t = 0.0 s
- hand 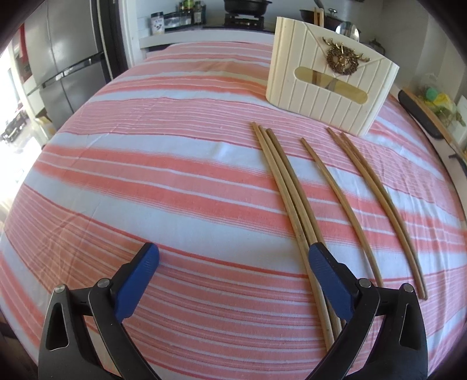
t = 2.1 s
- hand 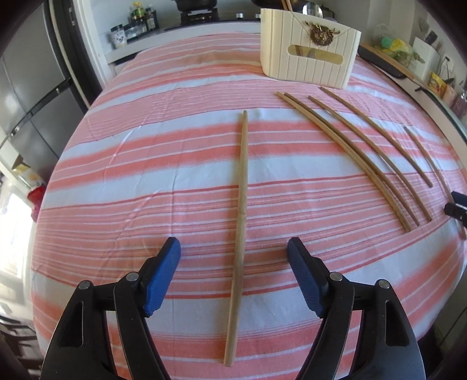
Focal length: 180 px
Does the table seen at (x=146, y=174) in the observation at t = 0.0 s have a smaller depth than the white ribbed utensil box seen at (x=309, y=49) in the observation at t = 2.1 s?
Yes

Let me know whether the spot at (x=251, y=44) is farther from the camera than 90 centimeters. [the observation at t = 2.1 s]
No

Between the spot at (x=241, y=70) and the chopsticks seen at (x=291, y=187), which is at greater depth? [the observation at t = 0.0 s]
spot at (x=241, y=70)

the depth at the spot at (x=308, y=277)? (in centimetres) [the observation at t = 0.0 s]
10.4

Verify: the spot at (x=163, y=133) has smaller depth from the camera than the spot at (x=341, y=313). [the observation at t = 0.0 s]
No

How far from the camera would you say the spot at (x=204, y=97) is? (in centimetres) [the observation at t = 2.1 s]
21.7

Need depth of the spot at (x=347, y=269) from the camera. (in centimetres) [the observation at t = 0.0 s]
7.2

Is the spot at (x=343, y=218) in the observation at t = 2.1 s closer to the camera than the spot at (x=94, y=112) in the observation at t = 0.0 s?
Yes

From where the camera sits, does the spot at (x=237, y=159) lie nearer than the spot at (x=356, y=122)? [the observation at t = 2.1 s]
Yes

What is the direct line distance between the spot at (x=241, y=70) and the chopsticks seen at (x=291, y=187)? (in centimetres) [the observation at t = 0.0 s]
27.0

